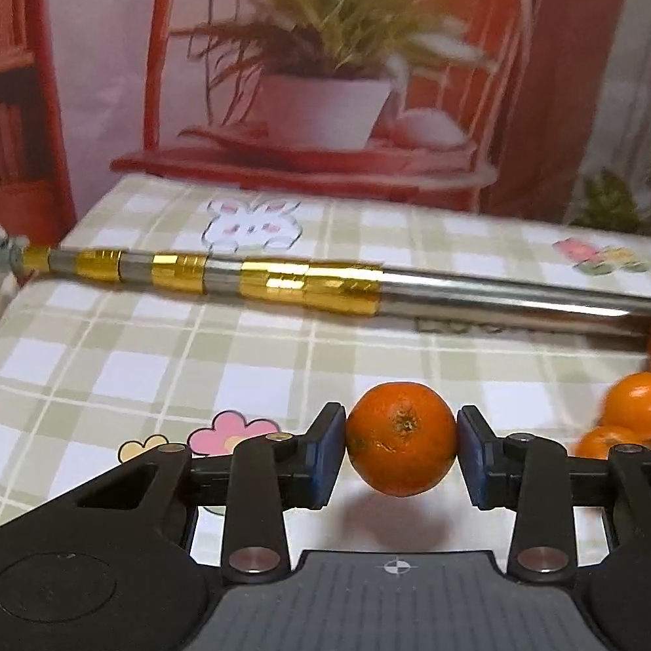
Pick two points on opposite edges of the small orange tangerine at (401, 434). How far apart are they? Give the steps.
Real size ~ 3.6 cm
Edges: (401, 381), (401, 497)
Size in the image = 497 - 381 = 116 px
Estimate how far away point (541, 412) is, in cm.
23.9
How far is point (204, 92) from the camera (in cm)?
47.5
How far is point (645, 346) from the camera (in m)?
0.289
